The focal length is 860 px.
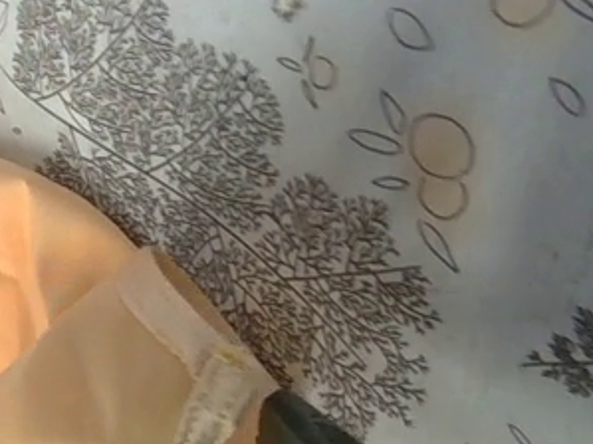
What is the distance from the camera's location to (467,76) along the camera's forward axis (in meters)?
0.132

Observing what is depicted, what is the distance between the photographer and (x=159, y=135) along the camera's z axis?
18.2 centimetres

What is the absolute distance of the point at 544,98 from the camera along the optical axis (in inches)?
4.94

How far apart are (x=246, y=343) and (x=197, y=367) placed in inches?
0.48

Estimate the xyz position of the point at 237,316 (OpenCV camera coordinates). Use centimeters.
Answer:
(-1.3, 2.0, 18.0)

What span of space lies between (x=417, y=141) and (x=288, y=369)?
0.057 metres

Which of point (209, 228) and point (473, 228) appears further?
point (209, 228)

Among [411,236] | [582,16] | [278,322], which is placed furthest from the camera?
[278,322]

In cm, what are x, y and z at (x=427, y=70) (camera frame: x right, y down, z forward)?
(1.8, -2.2, 13.6)

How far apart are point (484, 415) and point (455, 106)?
0.049 metres

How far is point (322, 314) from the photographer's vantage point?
0.163 meters

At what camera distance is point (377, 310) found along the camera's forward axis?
0.504 feet

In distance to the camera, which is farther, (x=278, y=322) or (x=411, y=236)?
(x=278, y=322)

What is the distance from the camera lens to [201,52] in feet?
0.548

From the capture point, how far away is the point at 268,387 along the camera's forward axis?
17.2cm

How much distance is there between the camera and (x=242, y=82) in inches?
6.38

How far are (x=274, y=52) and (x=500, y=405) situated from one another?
7.0 cm

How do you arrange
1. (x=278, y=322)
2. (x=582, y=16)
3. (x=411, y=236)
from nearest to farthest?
1. (x=582, y=16)
2. (x=411, y=236)
3. (x=278, y=322)

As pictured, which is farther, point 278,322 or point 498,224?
point 278,322

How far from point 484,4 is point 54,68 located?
11.1 centimetres

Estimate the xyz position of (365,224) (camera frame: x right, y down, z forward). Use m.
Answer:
(0.011, 0.001, 0.151)

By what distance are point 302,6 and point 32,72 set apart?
89 millimetres

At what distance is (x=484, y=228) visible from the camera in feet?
0.447
